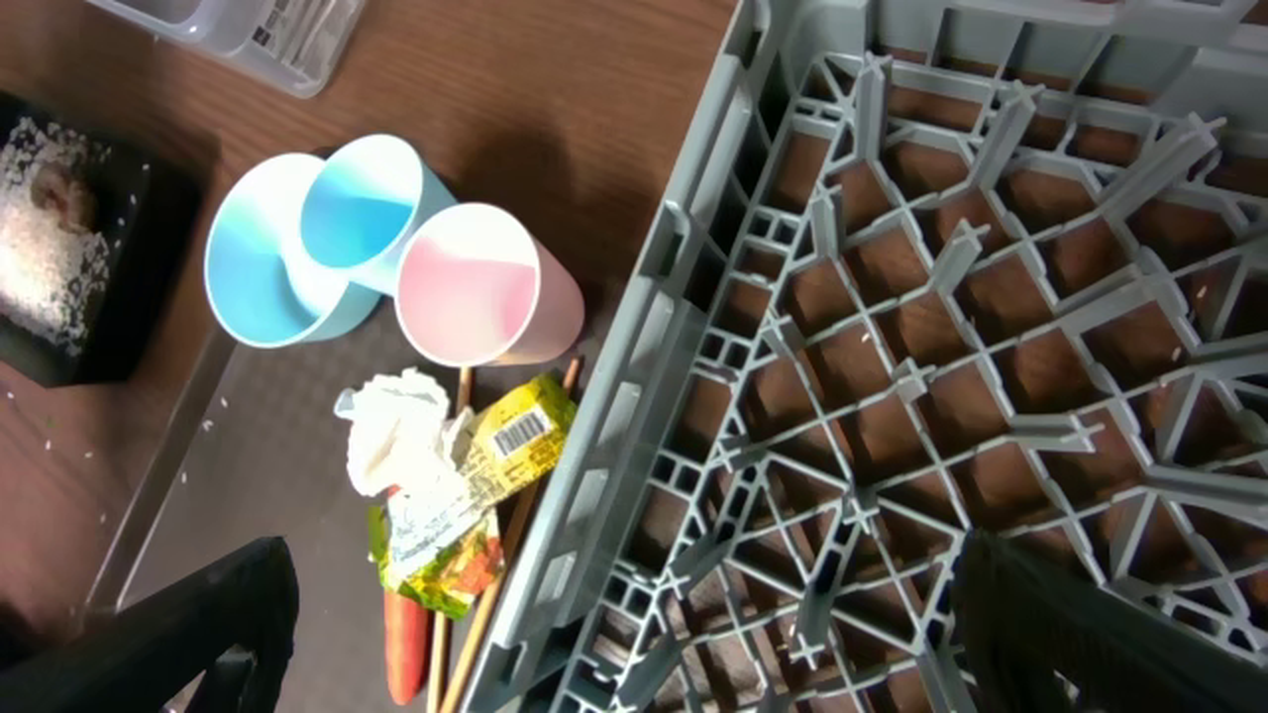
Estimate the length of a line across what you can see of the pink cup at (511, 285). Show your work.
Actual size ≈ 8.6 cm
Endpoints: (399, 285), (577, 285)
Size in pixels = 577 - 399 = 178 px
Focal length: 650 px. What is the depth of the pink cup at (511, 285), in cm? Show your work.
Distance from the camera = focal length * actual size / size in pixels = 650 * 8.6 / 178 = 31.4 cm
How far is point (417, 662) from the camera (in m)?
0.358
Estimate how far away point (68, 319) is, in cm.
50.1
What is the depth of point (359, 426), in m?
0.358
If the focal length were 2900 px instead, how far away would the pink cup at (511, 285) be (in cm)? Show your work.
Distance from the camera = focal length * actual size / size in pixels = 2900 * 8.6 / 178 = 140.1 cm
